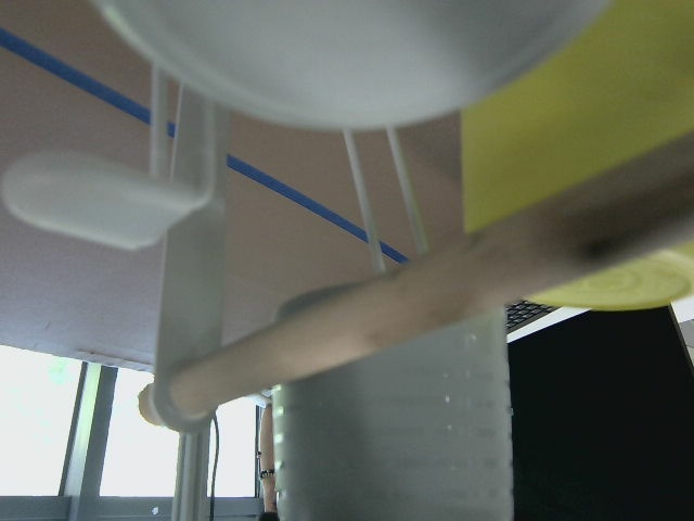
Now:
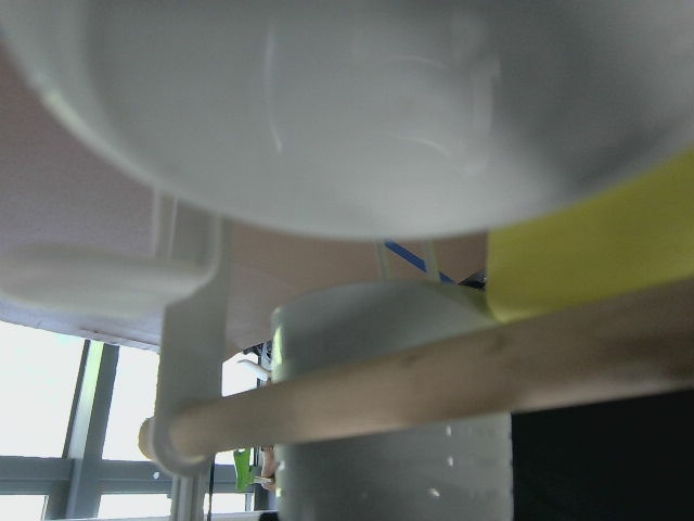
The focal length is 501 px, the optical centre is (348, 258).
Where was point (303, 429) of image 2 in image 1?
[298, 359]
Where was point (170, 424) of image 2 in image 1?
[171, 383]
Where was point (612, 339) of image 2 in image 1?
[574, 213]
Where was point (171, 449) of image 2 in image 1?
[173, 407]
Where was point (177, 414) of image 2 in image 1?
[177, 371]
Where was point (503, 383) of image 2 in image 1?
[481, 275]
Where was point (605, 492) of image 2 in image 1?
[609, 486]
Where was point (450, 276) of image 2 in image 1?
hidden
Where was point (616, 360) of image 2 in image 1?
[579, 232]
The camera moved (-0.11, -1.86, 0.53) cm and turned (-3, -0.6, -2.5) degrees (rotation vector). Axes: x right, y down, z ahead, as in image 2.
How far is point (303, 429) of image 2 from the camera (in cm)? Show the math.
In image 1: (298, 359)
Lens distortion: small
Corrected for the turn = (298, 359) rotated by (3, 0.6, 2.5) degrees = (300, 330)
Disparity in y = 330 − 429 = -99 px
Pixels from centre = 330 − 258 = 72 px
Depth = (focal length × move down − pixels from centre × move ahead) / disparity = (501 × (-1.86) − 72 × 0.53) / (-99) = (-931.86 − 38.16) / (-99) = -970.02 / (-99) = 9.8 cm
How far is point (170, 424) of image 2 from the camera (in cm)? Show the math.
In image 1: (171, 383)
Lens distortion: small
Corrected for the turn = (171, 383) rotated by (3, 0.6, 2.5) degrees = (174, 348)
Disparity in y = 348 − 424 = -76 px
Pixels from centre = 348 − 258 = 90 px
Depth = (focal length × move down − pixels from centre × move ahead) / disparity = (501 × (-1.86) − 90 × 0.53) / (-76) = (-931.86 − 47.7) / (-76) = -979.56 / (-76) = 12.9 cm
